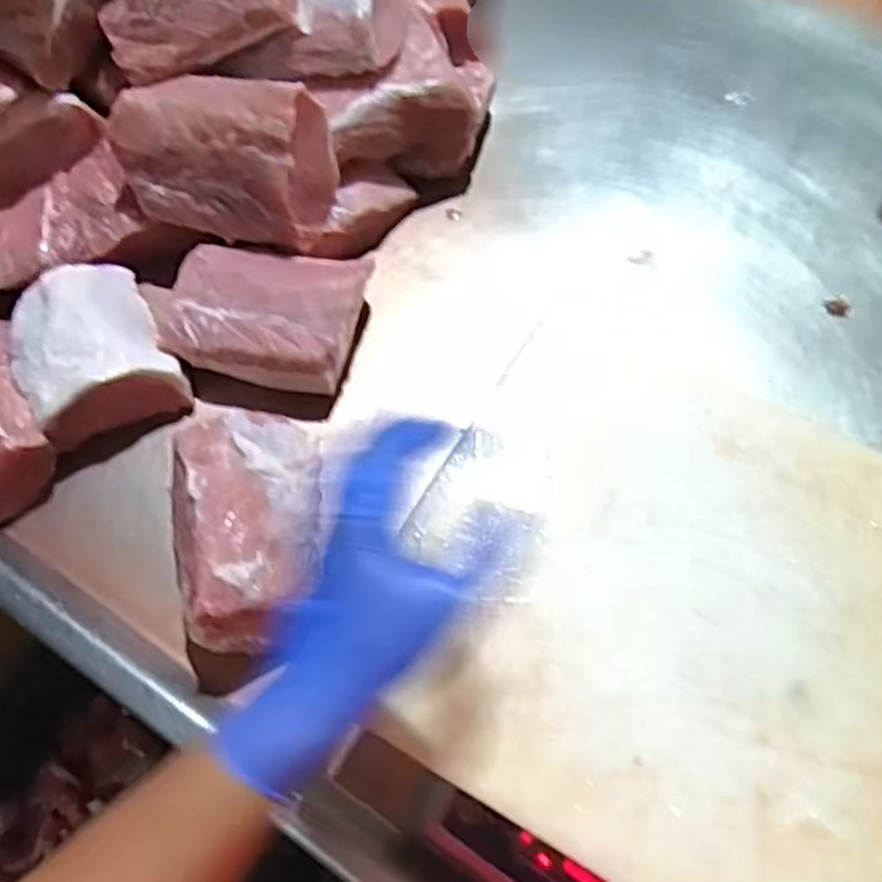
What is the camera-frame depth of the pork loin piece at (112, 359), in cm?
66.8
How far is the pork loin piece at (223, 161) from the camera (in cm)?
69.4
